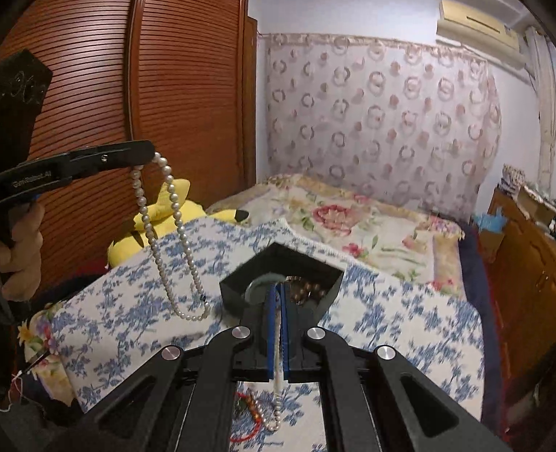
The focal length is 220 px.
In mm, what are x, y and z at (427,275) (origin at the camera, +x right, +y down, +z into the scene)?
(612, 200, 754)

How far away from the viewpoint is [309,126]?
2.032 meters

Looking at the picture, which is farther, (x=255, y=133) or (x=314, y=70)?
(x=255, y=133)

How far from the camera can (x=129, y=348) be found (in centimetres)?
23.4

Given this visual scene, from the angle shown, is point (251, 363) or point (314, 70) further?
point (314, 70)

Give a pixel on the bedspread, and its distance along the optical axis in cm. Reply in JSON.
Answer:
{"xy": [388, 315], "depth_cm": 30.1}

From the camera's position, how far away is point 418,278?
2.458 feet

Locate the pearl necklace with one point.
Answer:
[170,235]

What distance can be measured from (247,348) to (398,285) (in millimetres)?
372

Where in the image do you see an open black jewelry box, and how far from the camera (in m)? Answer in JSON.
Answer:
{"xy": [315, 279], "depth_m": 0.343}

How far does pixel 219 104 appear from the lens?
1094mm

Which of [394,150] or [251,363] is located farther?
[394,150]

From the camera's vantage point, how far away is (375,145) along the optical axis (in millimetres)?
1805

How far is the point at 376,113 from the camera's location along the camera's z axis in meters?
1.673

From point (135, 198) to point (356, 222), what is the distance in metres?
1.089

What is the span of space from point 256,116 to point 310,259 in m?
2.174

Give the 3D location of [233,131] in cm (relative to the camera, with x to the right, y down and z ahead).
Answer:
(-27.0, -58.1, 126.9)

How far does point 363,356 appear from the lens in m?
0.066

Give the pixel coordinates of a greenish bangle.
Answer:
[259,282]

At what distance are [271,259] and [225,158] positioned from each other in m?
1.055

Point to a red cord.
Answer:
(248, 430)

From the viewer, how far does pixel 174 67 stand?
747mm
